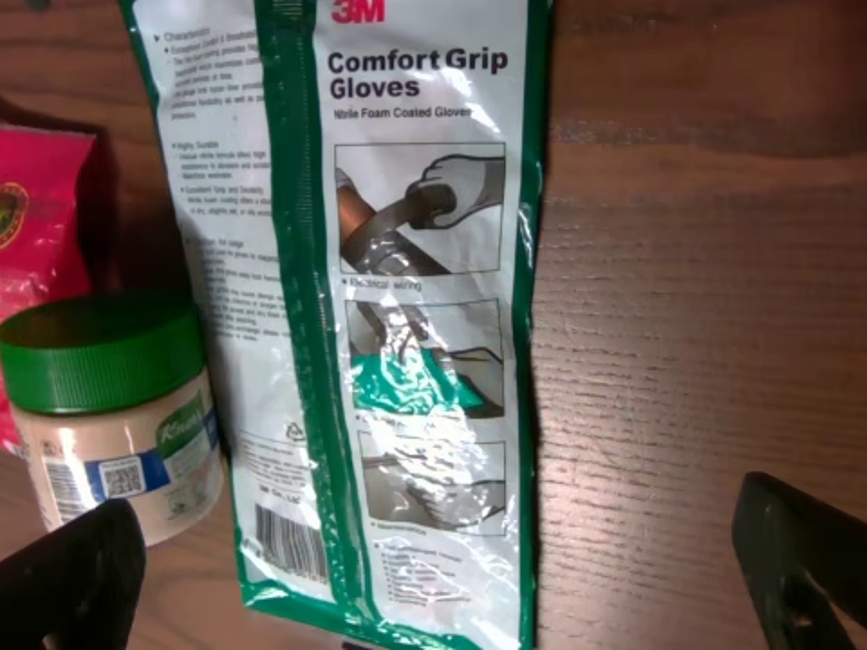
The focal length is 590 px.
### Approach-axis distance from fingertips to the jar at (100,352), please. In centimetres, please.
About 9.2 cm, forward only.

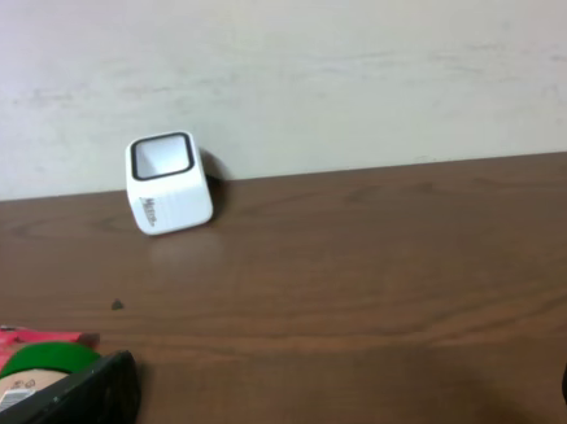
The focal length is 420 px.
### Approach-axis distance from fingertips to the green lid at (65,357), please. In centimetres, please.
About 12.4 cm, forward only.

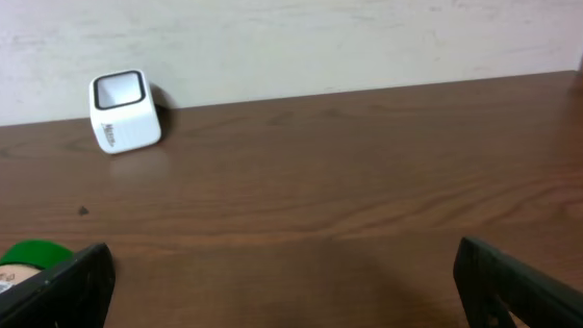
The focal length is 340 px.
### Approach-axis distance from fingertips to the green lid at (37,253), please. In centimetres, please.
About 12.0 cm, forward only.

